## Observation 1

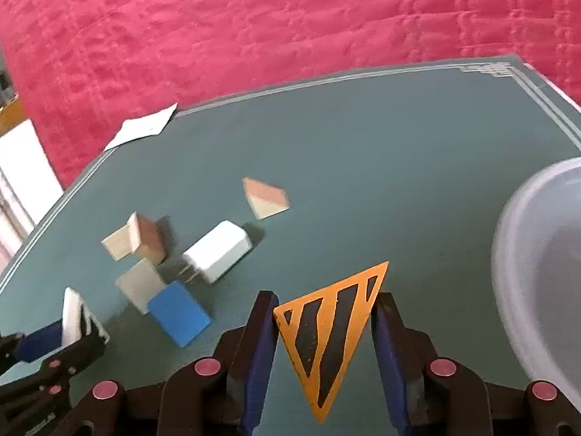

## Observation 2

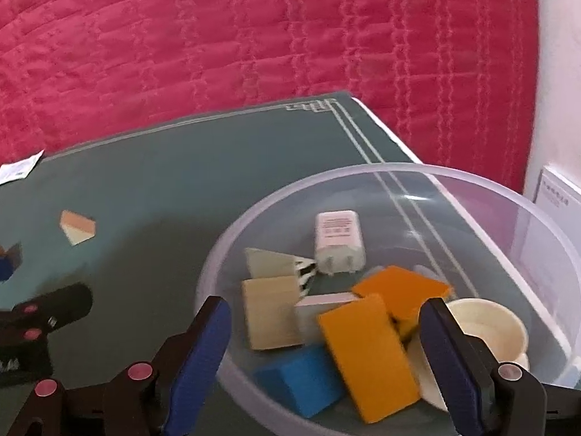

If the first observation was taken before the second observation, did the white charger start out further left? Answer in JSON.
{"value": "yes"}

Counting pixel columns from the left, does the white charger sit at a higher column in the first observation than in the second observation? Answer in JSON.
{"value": "no"}

